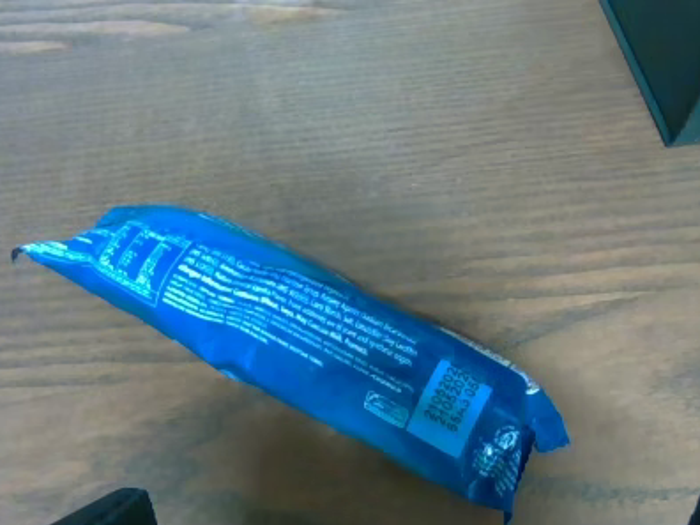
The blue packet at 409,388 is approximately 4.3 cm in width.
